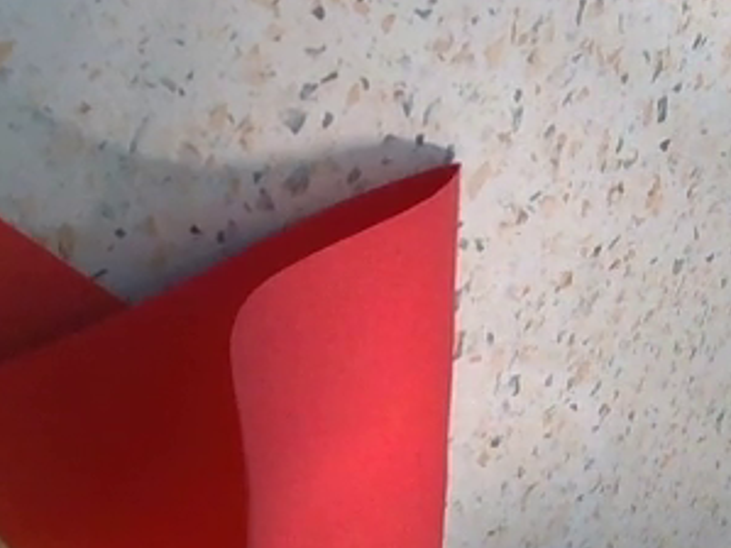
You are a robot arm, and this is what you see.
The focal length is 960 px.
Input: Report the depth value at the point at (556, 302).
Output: Around 16.4 cm.
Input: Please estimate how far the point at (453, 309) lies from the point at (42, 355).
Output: Around 7.3 cm.
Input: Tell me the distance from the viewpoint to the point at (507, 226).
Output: Around 14.5 cm.
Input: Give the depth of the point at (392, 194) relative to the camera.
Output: Around 12.0 cm.
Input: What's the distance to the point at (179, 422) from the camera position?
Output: Around 9.1 cm.
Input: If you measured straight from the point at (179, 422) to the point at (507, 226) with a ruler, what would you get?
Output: Around 7.0 cm.
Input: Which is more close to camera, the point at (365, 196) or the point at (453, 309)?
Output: The point at (365, 196).
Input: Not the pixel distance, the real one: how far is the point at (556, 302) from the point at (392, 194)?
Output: Around 5.5 cm.
